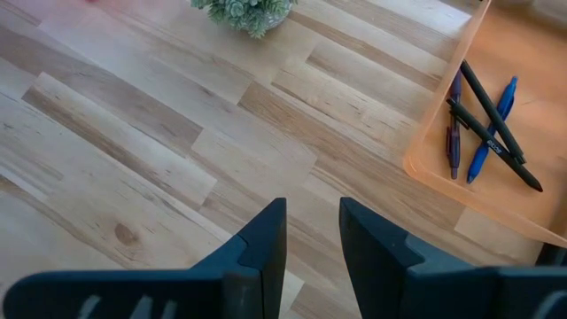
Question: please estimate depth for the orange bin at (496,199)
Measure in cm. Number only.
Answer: 31.9

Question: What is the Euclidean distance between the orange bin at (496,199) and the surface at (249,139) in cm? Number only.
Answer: 28.9

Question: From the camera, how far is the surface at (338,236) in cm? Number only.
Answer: 32.0

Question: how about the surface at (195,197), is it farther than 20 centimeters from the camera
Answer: Yes.

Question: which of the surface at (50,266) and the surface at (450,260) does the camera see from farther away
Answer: surface at (50,266)

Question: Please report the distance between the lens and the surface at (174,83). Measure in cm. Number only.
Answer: 36.2

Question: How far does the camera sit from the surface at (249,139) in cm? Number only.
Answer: 34.4

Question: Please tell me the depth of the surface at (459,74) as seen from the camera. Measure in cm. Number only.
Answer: 33.9

